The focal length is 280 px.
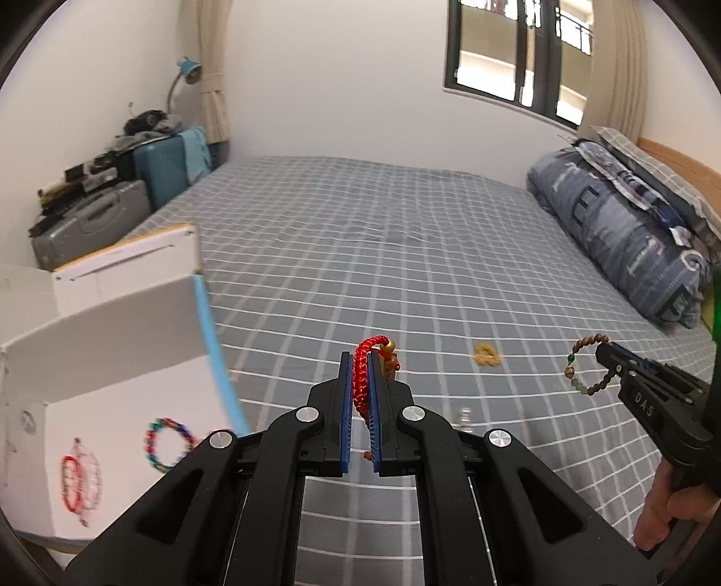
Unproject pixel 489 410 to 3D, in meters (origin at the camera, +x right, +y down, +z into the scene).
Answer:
(0.152, 0.134, 0.281)

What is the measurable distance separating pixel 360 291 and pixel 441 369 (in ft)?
0.634

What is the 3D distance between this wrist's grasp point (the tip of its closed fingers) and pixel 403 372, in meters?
0.213

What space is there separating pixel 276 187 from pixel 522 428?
95.2 centimetres

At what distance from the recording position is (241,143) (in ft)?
3.537

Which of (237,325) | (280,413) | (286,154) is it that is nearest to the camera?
(280,413)

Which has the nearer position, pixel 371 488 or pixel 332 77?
pixel 371 488

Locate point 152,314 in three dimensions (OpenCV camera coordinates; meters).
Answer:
(-0.227, 0.020, 0.242)

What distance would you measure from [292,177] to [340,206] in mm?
285

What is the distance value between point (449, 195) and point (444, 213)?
15.3 centimetres

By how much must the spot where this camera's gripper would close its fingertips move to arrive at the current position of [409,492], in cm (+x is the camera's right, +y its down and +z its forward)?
(4.7, 15.0, 8.0)

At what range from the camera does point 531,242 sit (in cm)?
73.8

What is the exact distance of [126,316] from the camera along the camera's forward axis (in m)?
0.222

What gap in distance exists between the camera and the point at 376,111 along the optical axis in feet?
3.163

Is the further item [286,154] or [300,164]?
[286,154]

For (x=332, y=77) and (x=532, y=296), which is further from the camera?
(x=332, y=77)

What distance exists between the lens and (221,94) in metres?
0.875

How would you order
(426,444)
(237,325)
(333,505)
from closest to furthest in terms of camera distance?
(426,444) → (333,505) → (237,325)

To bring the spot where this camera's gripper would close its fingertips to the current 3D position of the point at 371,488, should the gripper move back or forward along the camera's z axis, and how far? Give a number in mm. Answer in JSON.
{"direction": "forward", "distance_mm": 82}

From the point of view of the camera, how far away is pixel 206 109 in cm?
84.2

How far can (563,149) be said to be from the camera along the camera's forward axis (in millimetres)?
859

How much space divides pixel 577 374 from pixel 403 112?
1.096 metres

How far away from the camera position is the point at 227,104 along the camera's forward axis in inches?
37.44

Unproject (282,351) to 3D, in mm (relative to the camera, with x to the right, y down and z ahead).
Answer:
(-97, 70, 338)

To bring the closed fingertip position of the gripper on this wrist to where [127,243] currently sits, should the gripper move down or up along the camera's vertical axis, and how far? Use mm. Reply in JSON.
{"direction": "up", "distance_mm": 133}

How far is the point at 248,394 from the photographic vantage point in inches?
11.06

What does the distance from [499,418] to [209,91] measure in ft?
4.611
